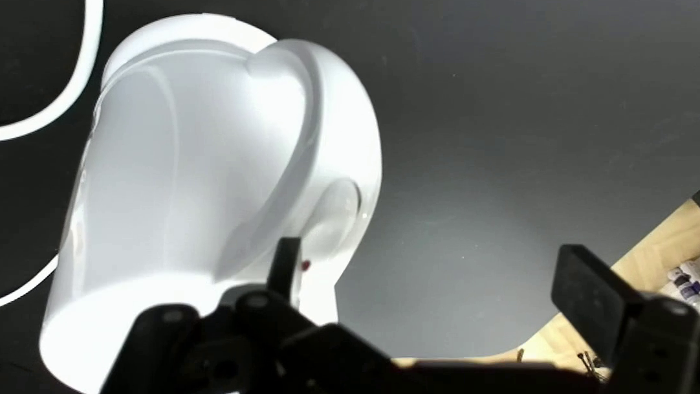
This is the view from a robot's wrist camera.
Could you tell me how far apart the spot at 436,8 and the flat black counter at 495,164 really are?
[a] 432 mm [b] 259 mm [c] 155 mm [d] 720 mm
[c]
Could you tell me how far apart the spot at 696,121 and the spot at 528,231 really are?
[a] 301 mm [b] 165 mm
[b]
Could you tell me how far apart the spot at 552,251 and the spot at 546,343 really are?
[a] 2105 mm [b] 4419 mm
[a]
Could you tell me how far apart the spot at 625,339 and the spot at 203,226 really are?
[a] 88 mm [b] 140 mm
[b]
